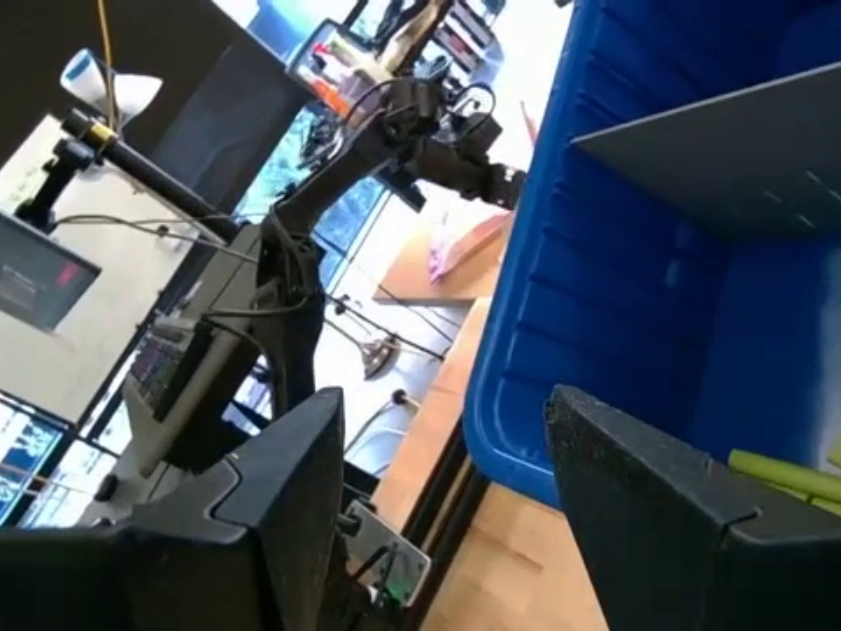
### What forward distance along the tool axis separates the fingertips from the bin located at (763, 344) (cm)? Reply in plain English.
28.1 centimeters ahead.

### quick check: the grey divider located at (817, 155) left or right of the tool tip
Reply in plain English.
Right, as far as I can tell.

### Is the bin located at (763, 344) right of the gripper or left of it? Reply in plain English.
I'd say right.

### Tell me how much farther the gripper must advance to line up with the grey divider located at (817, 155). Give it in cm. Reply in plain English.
21.7 centimeters forward.

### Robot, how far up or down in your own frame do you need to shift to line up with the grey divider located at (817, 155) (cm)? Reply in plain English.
3.1 centimeters up in the tool frame.

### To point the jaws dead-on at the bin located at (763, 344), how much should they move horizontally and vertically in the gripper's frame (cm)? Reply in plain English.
Move the gripper 25.3 centimeters right and 10.8 centimeters down.

